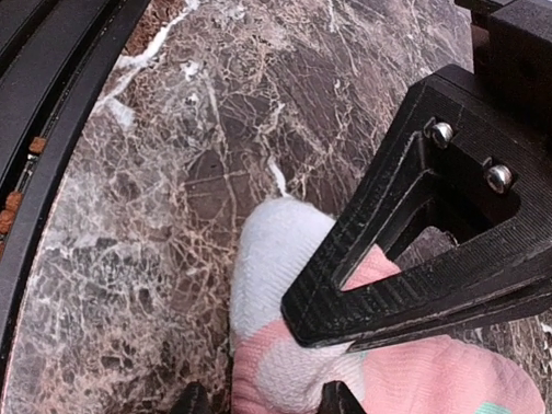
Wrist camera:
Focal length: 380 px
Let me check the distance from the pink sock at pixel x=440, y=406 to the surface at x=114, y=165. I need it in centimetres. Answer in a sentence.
The distance separating the pink sock at pixel x=440, y=406 and the surface at x=114, y=165 is roughly 15 cm.
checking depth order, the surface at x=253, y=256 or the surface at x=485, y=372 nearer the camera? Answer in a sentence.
Of the surface at x=253, y=256 and the surface at x=485, y=372, nearest the camera position is the surface at x=253, y=256.
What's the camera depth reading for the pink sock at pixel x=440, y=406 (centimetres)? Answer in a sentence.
The range from the camera to the pink sock at pixel x=440, y=406 is 12 cm.
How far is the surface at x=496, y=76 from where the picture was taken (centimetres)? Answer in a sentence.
The camera's distance to the surface at x=496, y=76 comes out to 9 cm.
